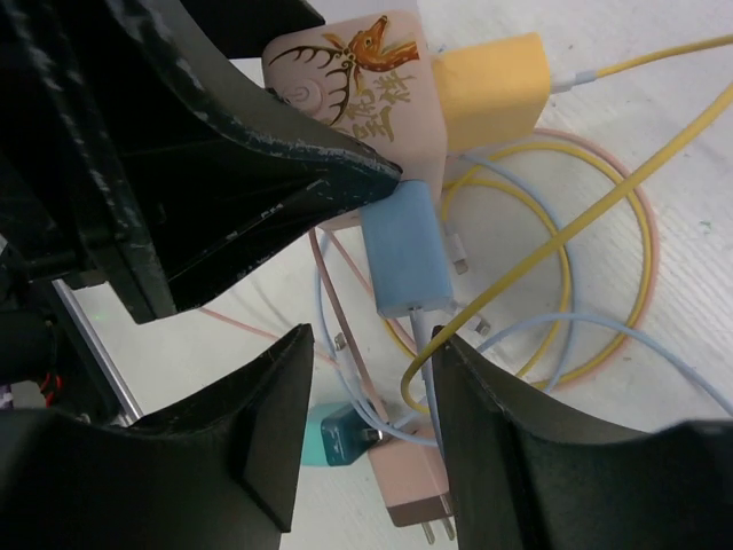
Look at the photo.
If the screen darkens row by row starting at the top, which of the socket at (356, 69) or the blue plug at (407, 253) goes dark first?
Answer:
the socket
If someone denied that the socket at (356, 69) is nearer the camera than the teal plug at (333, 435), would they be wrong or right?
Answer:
wrong
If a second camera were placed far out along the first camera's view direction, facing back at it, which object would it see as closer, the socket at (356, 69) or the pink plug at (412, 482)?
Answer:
the pink plug
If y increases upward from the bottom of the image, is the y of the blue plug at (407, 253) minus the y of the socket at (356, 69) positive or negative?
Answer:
negative
